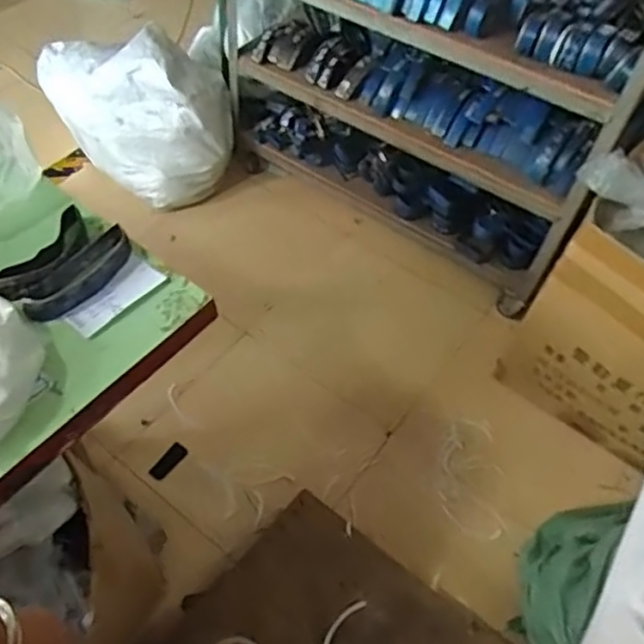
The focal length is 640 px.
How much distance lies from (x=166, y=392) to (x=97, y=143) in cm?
93.9

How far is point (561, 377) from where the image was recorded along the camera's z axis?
159.7 centimetres

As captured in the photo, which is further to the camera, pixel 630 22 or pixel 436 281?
pixel 436 281

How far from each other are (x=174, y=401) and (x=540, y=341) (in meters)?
0.931

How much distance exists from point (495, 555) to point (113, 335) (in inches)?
41.07

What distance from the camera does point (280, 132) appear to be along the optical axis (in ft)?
6.946

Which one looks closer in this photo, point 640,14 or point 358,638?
point 358,638

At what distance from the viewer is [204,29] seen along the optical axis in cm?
240.0

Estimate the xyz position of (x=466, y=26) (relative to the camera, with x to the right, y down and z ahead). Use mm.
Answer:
(318, -659, 1448)

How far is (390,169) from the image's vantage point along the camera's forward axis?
1920 mm

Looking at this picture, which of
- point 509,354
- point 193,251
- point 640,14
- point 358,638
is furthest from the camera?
point 193,251

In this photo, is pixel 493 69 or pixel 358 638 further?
pixel 493 69

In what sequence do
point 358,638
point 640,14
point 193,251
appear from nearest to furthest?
point 358,638 → point 640,14 → point 193,251

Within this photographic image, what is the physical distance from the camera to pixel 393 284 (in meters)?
2.001

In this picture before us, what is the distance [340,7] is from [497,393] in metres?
1.070

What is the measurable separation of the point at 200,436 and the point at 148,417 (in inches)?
5.67

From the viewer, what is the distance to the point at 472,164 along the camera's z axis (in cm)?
171.3

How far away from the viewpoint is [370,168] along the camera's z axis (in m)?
1.965

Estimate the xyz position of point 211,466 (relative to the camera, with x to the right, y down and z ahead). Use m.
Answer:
(-0.276, 0.359, 1.575)

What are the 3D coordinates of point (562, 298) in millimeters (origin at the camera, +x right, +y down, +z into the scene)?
(547, -54, 1511)

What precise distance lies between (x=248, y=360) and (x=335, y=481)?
1.341ft

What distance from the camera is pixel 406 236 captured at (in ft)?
6.666

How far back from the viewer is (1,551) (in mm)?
830
